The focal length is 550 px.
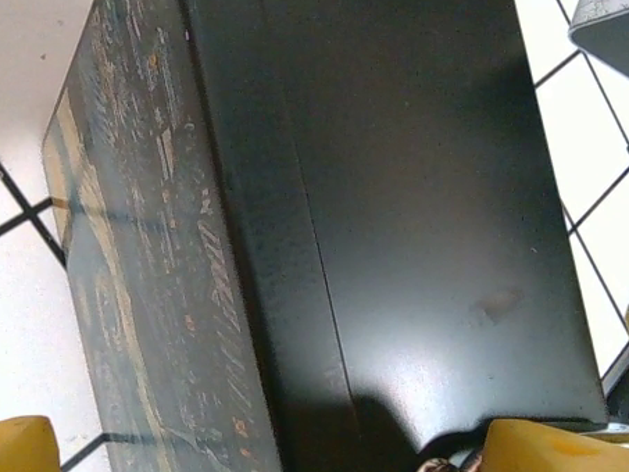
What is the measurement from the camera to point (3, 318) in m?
0.219

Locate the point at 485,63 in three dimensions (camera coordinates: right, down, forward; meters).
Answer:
(0.036, -0.037, 0.121)

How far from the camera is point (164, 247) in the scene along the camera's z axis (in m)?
0.112

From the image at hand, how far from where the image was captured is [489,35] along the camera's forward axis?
12.2 centimetres

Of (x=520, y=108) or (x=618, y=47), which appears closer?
(x=520, y=108)

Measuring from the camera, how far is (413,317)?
0.101 metres

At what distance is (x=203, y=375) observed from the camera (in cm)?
10.7

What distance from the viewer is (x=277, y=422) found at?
0.085m

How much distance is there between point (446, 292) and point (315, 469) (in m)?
0.041

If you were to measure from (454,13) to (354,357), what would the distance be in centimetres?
7.4

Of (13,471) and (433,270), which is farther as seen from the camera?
(433,270)

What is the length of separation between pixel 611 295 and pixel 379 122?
0.390 m

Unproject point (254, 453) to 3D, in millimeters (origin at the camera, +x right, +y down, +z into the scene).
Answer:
(-10, 37, 93)

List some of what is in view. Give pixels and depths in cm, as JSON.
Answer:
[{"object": "box", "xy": [404, 160], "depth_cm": 10.5}]

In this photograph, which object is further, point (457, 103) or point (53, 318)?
point (53, 318)

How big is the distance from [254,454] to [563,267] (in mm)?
79

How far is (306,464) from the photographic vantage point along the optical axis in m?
0.087

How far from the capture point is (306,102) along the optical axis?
9.4 cm
